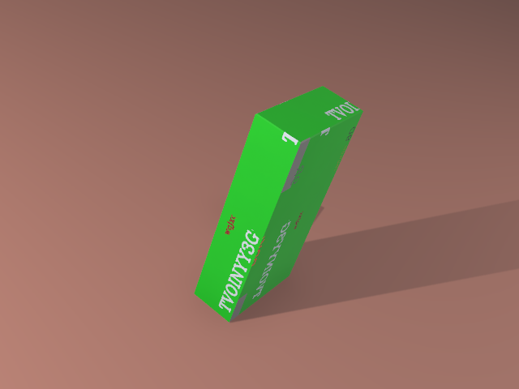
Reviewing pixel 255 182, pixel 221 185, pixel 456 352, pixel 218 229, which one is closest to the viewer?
pixel 255 182

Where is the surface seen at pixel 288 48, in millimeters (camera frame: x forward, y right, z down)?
(1020, 44, -222)

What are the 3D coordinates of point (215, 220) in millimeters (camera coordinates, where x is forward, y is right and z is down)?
(645, -42, 24)

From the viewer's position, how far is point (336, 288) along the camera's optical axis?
61.9 cm

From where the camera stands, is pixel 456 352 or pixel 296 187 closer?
pixel 296 187

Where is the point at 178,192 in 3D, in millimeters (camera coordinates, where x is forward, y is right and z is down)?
(661, -80, -2)

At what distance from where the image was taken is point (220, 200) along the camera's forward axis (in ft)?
2.203

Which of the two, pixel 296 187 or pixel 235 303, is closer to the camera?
pixel 296 187

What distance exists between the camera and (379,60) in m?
1.090

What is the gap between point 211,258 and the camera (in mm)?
532

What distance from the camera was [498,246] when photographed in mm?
756

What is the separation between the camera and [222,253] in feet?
1.714

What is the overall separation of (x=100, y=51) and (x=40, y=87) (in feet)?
0.419

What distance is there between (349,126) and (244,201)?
98mm

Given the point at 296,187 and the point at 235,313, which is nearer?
the point at 296,187

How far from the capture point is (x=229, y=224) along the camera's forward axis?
0.507 m

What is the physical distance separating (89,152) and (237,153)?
0.539 ft

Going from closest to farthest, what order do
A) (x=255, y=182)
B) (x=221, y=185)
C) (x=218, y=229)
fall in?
(x=255, y=182) → (x=218, y=229) → (x=221, y=185)

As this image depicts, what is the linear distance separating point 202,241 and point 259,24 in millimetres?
544

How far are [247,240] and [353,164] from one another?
1.098ft

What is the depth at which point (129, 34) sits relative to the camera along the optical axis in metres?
0.899

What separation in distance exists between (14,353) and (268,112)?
0.796ft

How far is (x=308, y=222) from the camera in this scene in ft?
1.848
